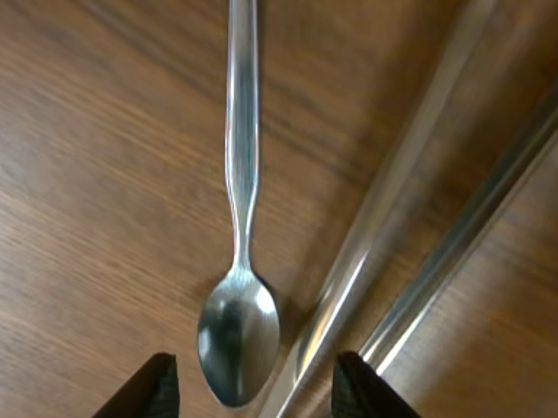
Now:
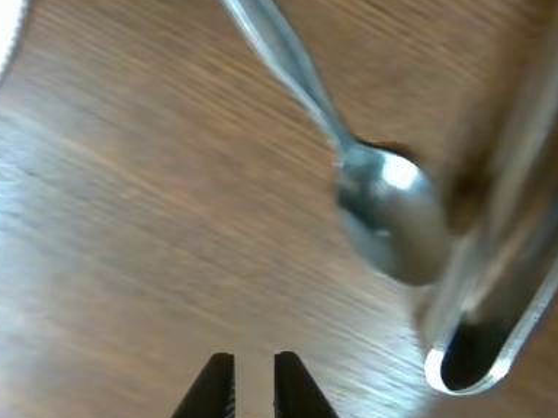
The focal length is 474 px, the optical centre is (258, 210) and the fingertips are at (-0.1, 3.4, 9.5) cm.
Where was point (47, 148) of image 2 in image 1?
out of view
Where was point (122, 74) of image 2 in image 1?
[36, 262]
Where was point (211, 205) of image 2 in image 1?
[115, 360]
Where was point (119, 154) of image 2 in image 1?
[37, 319]
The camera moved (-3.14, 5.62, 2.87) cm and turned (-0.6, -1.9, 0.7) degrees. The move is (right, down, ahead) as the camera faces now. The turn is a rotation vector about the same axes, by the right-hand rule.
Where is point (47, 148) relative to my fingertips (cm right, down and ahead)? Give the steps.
In image 1: out of view, so can't triangulate
Depth by eye ≈ 14.8 cm
Right of the camera = (x - centre x) · depth / focal length = (47 - 258) · 14.8 / 474 = -6.6 cm
Down from the camera = (y - centre y) · depth / focal length = (148 - 210) · 14.8 / 474 = -1.9 cm
From the fingertips = (right, down, depth) - fingertips = (-6.6, -1.9, 14.8) - (-0.1, 3.4, 9.5) = (-6.5, -5.3, 5.3) cm
Between the fingers? no
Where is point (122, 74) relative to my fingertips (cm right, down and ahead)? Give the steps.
In image 1: (36, 262)
Lens distortion: small
Corrected for the turn = (36, 262) rotated by (0.6, 1.9, -0.7) degrees = (56, 259)
Parallax in y = 259 - 74 = 185 px
Pixels from centre = 259 - 210 = 49 px
Depth = (focal length · move down - pixels from centre · move ahead) / parallax = (474 · 5.62 - 49 · 2.87) / 185 = (2663.88 - 140.63) / 185 = 2523.25 / 185 = 13.6 cm
Right of the camera = (x - centre x) · depth / focal length = (122 - 258) · 13.6 / 474 = -3.9 cm
Down from the camera = (y - centre y) · depth / focal length = (74 - 210) · 13.6 / 474 = -3.9 cm
From the fingertips = (right, down, depth) - fingertips = (-3.9, -3.9, 13.6) - (-0.1, 3.4, 9.5) = (-3.8, -7.3, 4.1) cm
Between the fingers? no
